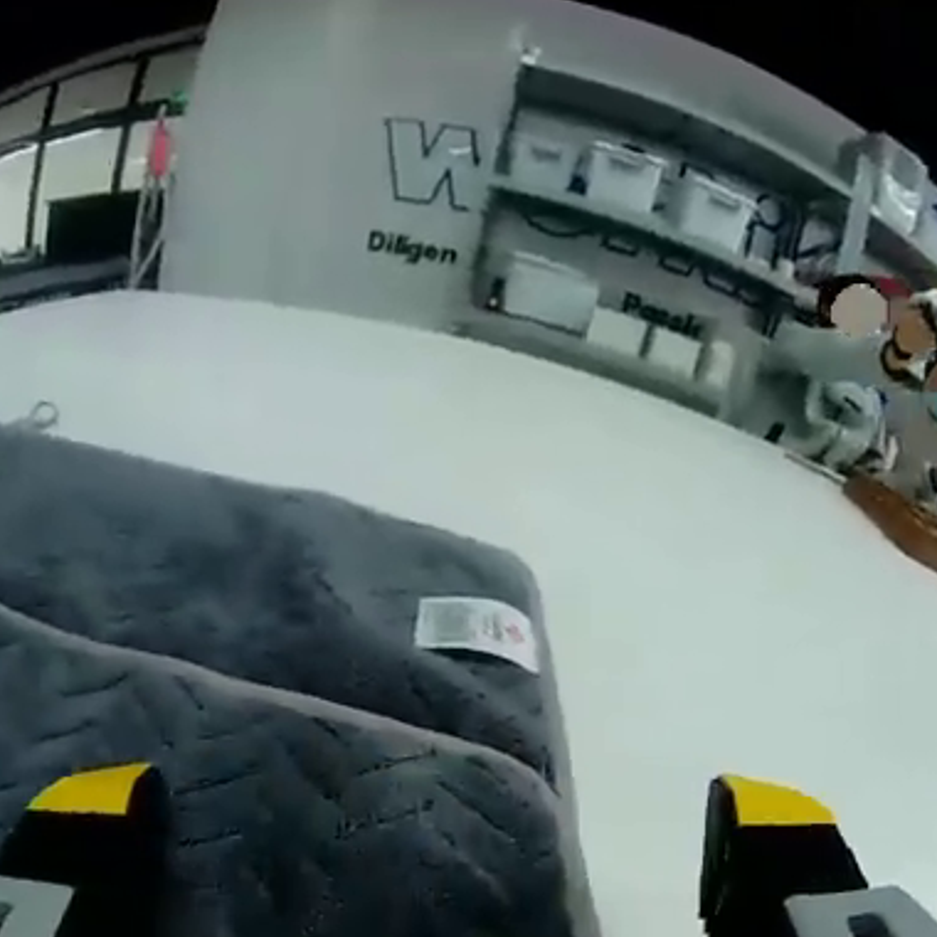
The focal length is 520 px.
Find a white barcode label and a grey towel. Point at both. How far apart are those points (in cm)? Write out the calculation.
White barcode label: at (472, 625), depth ≈ 20.5 cm
Grey towel: at (1, 607), depth ≈ 15.5 cm
Offset across the image ≈ 18.2 cm
Depth offset = 20.5 − 15.5 = 5.0 cm
Total distance = √(offset across the image² + depth offset²) = √(18.2² + 5.0²) = 18.9 cm
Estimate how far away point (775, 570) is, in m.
0.33
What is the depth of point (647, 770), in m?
0.16
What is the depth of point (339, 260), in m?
2.36
